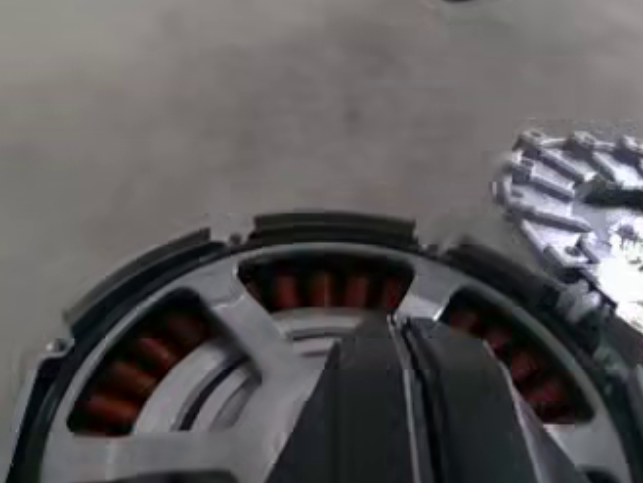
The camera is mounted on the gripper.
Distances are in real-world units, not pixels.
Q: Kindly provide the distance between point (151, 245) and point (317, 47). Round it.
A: 0.10 m
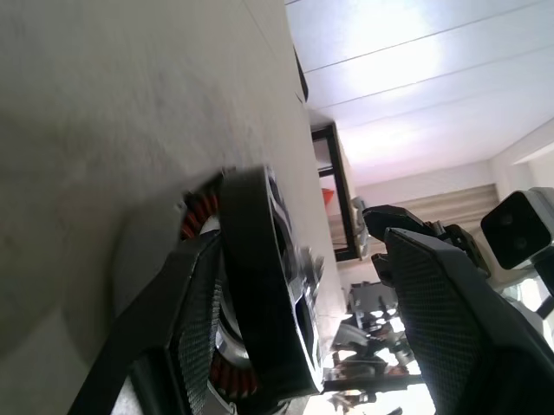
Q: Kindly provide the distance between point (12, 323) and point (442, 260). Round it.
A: 0.10 m
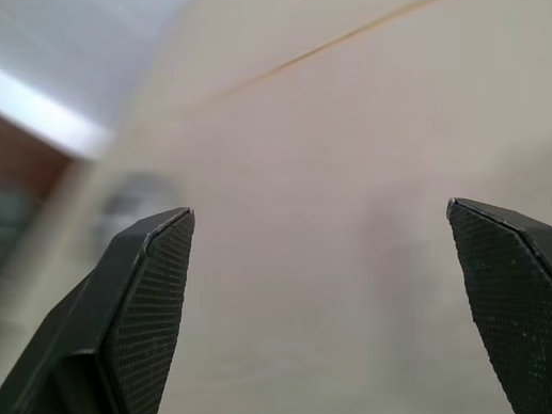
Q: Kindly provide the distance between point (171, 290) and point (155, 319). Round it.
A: 0.01 m
